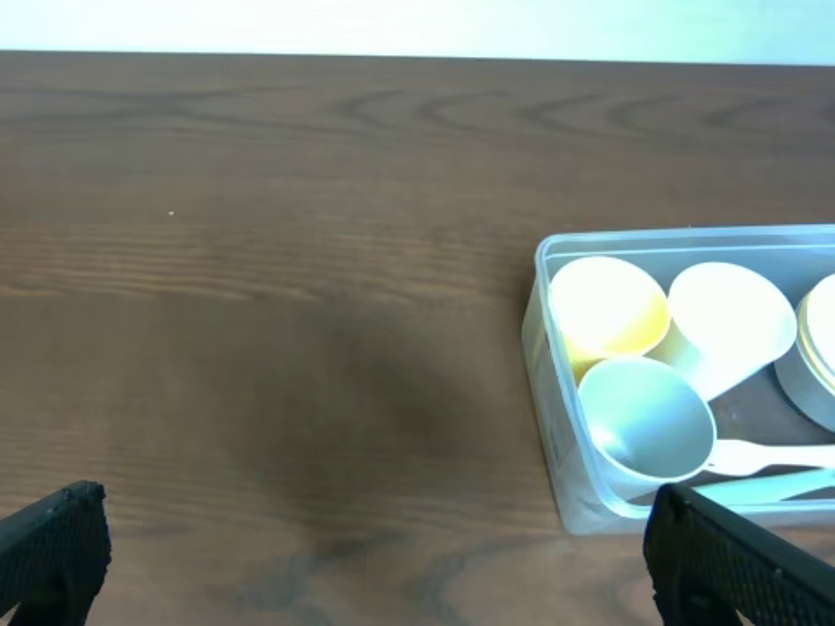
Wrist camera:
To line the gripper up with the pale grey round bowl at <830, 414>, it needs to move 31.7 centimeters right.
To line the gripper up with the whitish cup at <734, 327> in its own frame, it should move 22.7 centimeters right and 9.0 centimeters down.
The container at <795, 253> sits 43.4 centimeters from the gripper's fingertips.
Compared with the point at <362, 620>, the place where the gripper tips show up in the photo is higher.
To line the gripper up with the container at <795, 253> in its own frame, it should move 30.2 centimeters right and 6.4 centimeters down.
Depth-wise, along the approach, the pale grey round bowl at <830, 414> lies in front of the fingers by 24.5 centimeters.
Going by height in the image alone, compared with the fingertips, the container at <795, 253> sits higher.
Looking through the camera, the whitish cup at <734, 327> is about 35.0 centimeters away.
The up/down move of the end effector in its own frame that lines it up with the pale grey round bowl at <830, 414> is 16.0 centimeters down.
